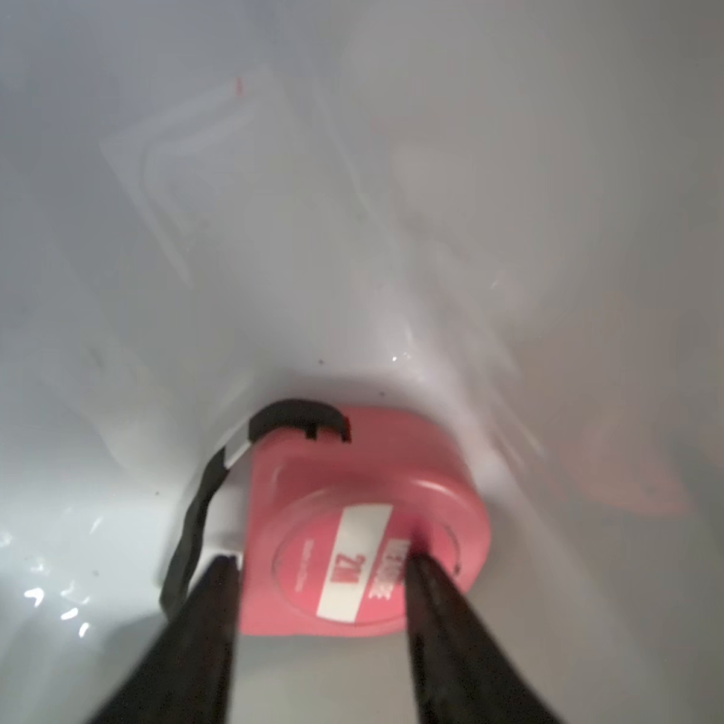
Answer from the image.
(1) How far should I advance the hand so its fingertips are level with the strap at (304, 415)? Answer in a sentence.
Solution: Along the tool axis, the strap at (304, 415) sits beyond the tool tip by 0.010 m.
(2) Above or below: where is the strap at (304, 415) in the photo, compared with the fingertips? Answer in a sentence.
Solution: The strap at (304, 415) appears above the fingertips in the photo.
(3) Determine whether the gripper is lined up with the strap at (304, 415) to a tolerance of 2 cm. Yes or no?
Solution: no
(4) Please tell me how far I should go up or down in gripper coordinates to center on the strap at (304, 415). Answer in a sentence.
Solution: For the arm to point straight at the strap at (304, 415), its up/down shift in the tool frame is 0.037 m up.
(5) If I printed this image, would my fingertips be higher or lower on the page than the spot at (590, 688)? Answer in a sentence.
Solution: The fingertips are higher in the image.
